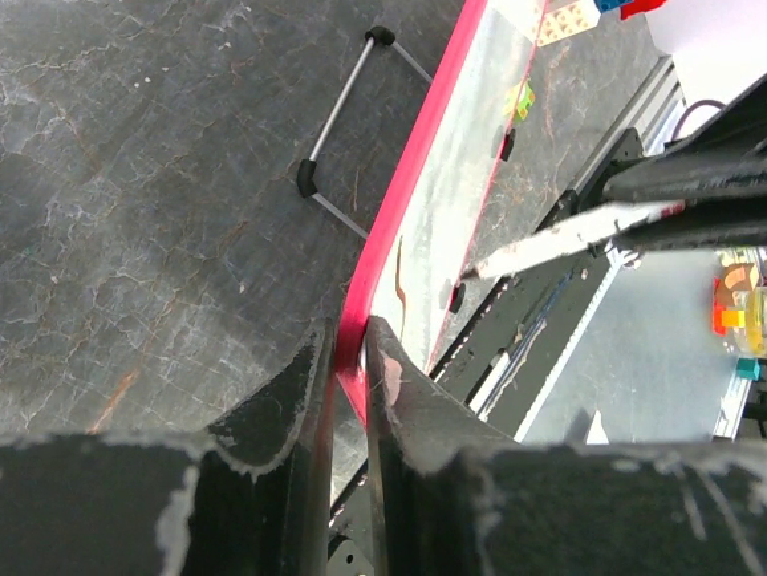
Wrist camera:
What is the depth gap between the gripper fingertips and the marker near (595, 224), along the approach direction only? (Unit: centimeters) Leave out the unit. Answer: 3.7
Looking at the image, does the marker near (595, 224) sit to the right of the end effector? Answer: yes
